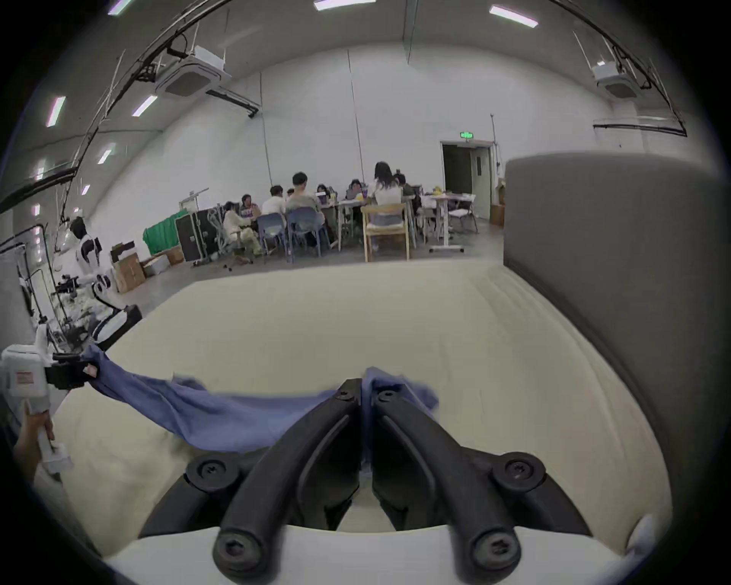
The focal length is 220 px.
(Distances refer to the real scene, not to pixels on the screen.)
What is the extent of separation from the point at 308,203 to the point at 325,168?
124.98 inches

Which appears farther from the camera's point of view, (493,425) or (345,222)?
(345,222)

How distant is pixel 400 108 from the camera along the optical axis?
4.164 m

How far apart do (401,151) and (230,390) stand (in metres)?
5.853

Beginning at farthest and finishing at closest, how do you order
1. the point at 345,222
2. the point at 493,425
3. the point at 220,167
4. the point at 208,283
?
the point at 220,167 > the point at 345,222 > the point at 208,283 > the point at 493,425

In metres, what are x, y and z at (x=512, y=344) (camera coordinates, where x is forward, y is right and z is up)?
(0.443, 0.361, -0.127)

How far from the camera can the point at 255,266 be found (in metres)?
3.329

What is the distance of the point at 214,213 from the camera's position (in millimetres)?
2909

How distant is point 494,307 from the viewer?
0.597 metres

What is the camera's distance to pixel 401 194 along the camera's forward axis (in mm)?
2417

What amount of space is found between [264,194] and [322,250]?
3.517 m

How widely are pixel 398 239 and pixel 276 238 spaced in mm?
2239

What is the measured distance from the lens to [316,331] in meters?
0.610

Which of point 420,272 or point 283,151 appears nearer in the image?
point 420,272

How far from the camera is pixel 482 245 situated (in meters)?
3.091

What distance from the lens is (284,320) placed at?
2.238 ft

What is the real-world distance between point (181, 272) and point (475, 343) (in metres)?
6.213

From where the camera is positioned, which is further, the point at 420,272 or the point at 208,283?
the point at 208,283

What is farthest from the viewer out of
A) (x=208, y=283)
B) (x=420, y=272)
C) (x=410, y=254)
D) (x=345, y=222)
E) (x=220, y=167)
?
(x=220, y=167)

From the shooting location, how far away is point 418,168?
485.6 cm

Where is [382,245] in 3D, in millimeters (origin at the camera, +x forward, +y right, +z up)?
(3381, 278, 743)

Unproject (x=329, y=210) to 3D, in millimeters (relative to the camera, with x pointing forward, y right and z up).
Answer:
(3374, -587, 1352)

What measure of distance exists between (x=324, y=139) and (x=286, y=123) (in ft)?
4.136
